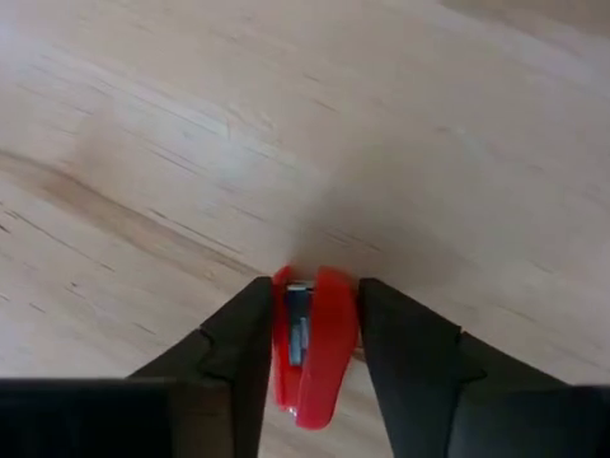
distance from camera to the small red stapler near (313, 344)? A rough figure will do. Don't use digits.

ten centimetres

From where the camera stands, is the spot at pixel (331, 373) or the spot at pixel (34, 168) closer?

the spot at pixel (331, 373)

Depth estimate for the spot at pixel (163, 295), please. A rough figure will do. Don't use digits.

twelve centimetres

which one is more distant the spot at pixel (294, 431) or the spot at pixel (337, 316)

the spot at pixel (294, 431)

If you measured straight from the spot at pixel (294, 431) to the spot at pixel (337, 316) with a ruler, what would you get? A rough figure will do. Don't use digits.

five centimetres

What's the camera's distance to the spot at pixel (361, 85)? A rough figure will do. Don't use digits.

eleven centimetres

